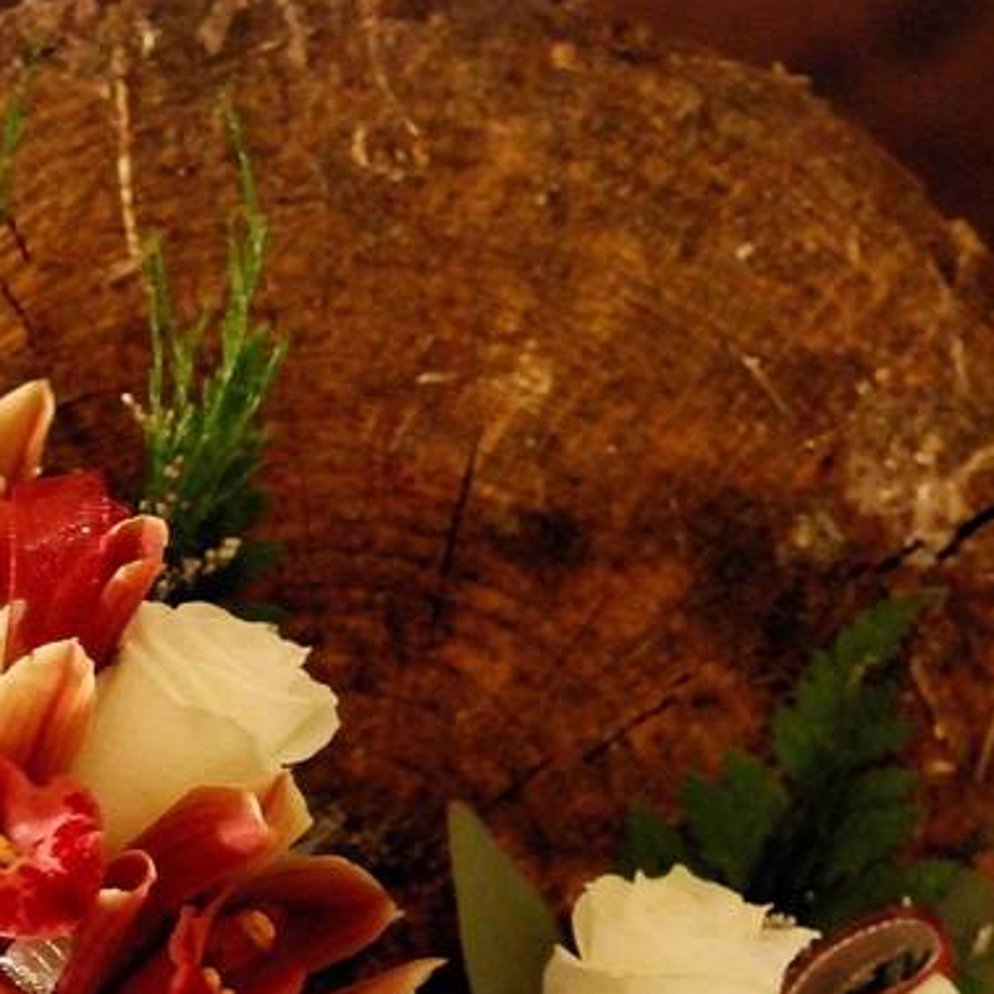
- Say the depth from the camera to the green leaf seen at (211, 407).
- roughly 48 cm
